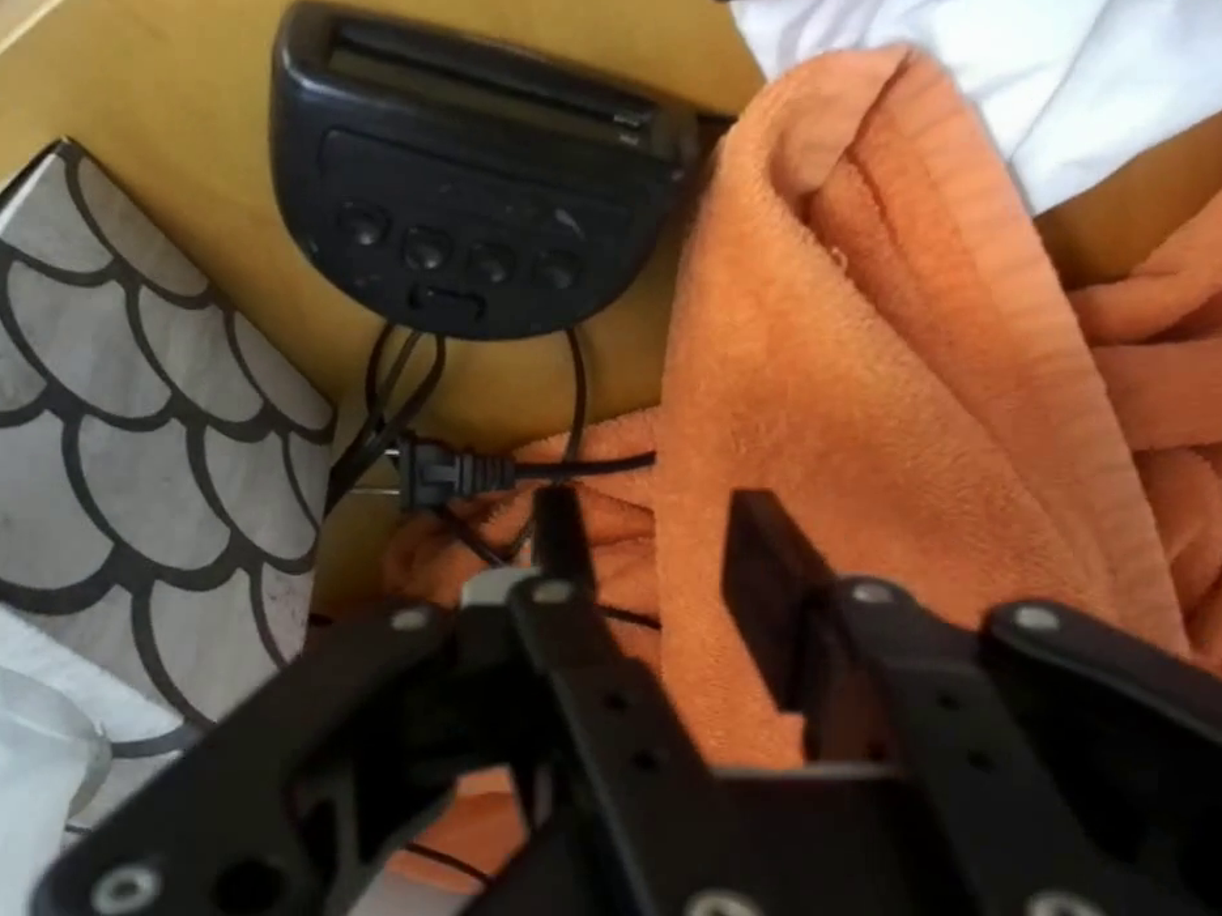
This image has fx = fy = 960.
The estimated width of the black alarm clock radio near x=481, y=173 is 9.0 centimetres.
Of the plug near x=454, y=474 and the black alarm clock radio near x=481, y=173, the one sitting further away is the plug.
